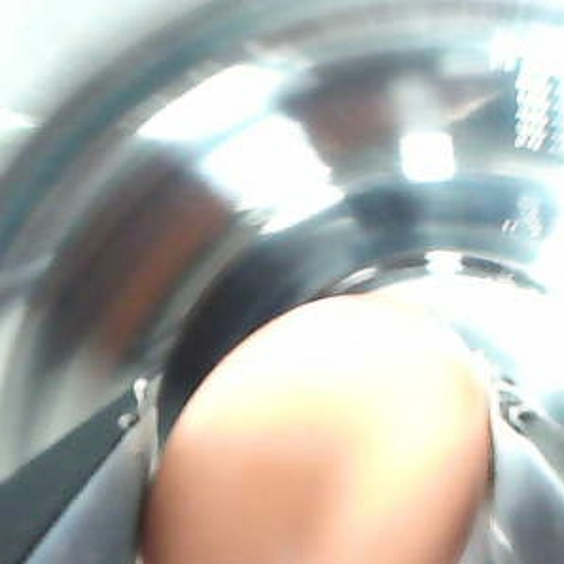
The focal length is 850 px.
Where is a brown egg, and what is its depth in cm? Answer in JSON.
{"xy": [317, 489], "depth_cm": 10.4}
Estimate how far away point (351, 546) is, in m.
0.101
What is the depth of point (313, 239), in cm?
26.2
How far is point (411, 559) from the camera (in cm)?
10.4
